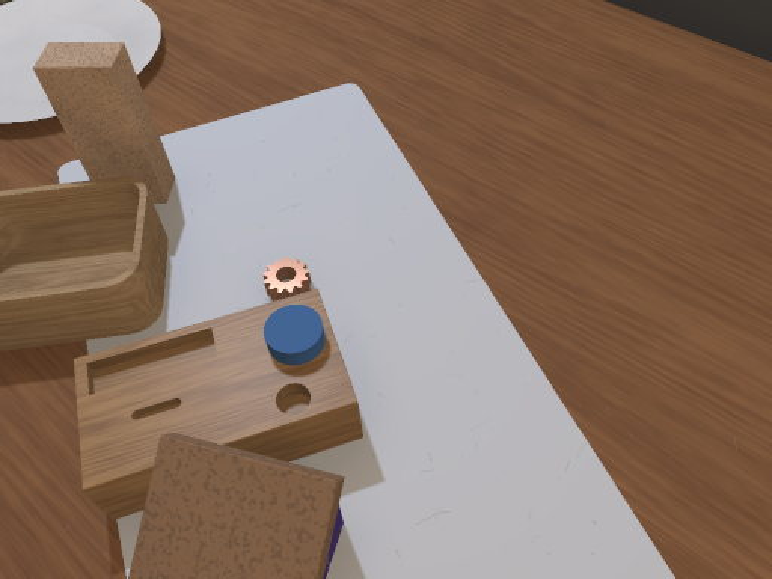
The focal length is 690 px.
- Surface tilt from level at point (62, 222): 90°
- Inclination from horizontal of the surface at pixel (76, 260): 0°
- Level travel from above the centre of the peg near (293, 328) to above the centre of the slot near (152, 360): 10 centimeters
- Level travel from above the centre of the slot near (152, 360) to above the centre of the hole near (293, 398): 10 centimeters
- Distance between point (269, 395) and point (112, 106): 27 centimeters
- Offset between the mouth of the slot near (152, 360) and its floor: 1 centimeter
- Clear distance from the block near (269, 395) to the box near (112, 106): 18 centimeters
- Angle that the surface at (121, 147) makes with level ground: 90°
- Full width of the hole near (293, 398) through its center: 2 centimeters
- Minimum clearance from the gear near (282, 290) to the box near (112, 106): 13 centimeters
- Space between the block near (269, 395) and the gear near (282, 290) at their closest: 3 centimeters
